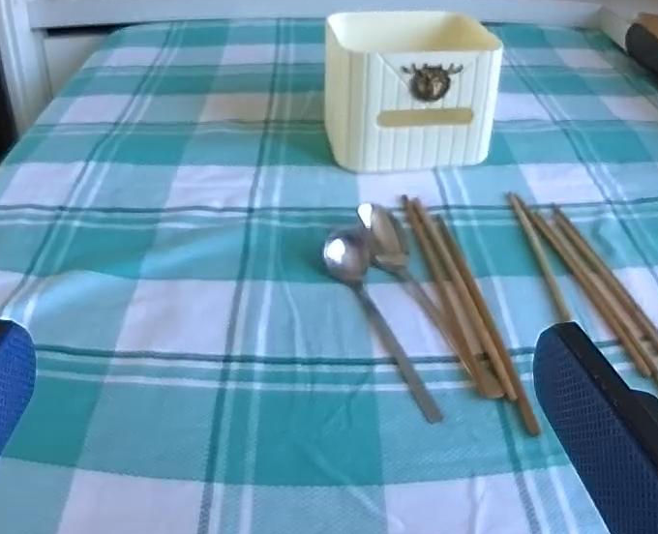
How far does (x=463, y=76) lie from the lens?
52.2 centimetres

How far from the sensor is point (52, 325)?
40.6 cm

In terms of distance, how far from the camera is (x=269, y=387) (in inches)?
14.90

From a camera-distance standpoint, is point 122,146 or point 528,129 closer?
point 122,146

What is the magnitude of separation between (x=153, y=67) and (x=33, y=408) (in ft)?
1.899

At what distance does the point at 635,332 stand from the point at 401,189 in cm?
25.5

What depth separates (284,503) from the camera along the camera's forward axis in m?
0.314

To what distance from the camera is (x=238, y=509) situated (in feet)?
1.013

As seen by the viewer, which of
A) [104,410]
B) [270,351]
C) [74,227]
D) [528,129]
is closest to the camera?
[104,410]

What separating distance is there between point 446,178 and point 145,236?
28.9 cm

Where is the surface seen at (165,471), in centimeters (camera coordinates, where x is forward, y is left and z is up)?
(32.5, 9.1, -12.1)

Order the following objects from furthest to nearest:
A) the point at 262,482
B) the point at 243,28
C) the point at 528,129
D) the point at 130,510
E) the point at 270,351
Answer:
1. the point at 243,28
2. the point at 528,129
3. the point at 270,351
4. the point at 262,482
5. the point at 130,510

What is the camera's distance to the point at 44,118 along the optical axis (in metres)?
0.659

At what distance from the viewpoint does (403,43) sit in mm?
613

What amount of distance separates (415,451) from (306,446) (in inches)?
2.52

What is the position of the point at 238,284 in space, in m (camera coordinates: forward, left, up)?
(0.451, 0.068, -0.014)

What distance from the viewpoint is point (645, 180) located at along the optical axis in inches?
22.65

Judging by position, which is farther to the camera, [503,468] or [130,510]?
[503,468]

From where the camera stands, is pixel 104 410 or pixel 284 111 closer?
pixel 104 410

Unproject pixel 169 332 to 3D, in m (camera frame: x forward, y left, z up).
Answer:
(0.411, 0.111, -0.048)

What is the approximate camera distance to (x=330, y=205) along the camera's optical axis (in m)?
0.534

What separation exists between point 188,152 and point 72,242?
0.172m

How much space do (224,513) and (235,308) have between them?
0.546 feet
